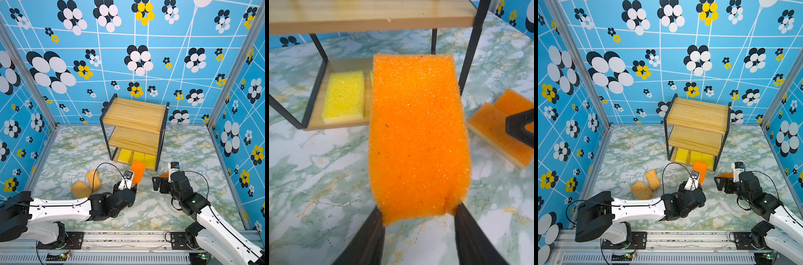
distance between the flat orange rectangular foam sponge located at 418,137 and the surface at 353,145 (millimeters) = 211
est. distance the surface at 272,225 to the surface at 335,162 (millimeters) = 101
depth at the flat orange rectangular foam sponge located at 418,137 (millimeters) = 98
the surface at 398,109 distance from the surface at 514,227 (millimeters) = 232
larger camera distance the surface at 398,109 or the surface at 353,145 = surface at 353,145
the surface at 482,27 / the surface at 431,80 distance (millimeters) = 113
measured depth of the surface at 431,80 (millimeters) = 115
